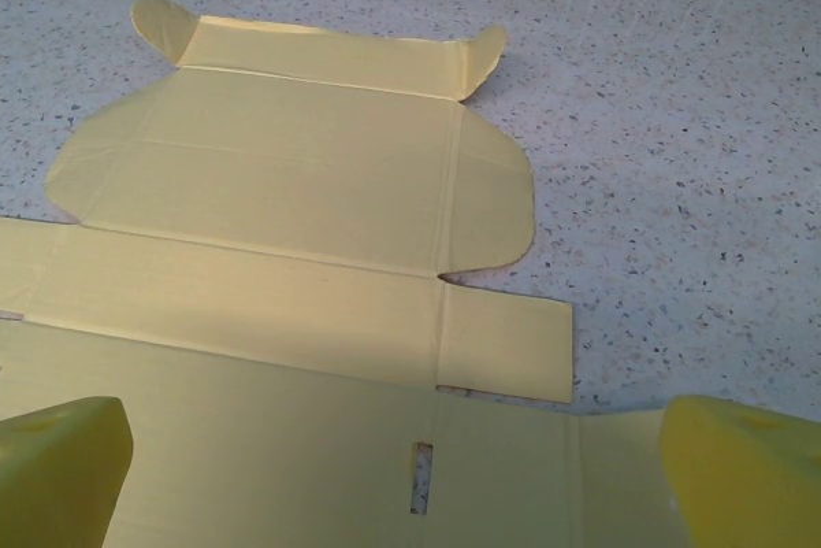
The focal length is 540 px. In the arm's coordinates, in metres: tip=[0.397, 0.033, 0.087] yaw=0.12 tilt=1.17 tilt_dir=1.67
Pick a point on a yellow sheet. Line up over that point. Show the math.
Yellow sheet: at (288, 247)
Where the gripper would land: (382, 524)
Error right in the image: about -0.039 m
Error up in the image: about 0.097 m
Image right, in the arm's axes = (cos(yaw), sin(yaw)) = (cos(0.12), sin(0.12)) = (0.993, 0.120)
Image up, in the arm's axes = (-sin(yaw), cos(yaw)) = (-0.120, 0.993)
Move = error right * image right + error up * image up = -0.039 * (0.993, 0.120) + 0.097 * (-0.120, 0.993) = (-0.050, 0.092) m
Target = tip + move = (0.397, 0.033) + (-0.050, 0.092) = (0.347, 0.125) m
Distance to move = sqrt((-0.050)^2 + 0.092^2) = 0.105 m
Lined up already (within 0.02 m)? 0.105 >= 0.02, so no
